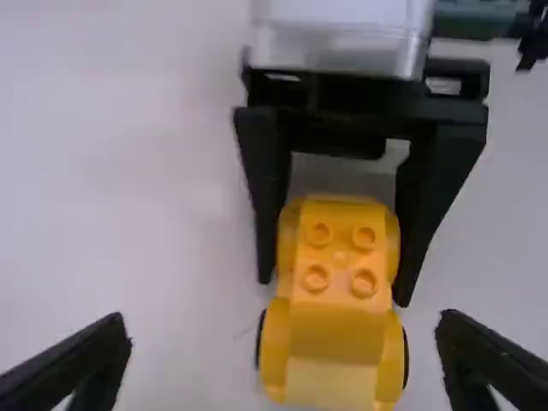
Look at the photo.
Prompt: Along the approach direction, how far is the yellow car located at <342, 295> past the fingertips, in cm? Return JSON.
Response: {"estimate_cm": 3}

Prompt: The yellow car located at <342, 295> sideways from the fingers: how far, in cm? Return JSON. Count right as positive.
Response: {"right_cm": 2}

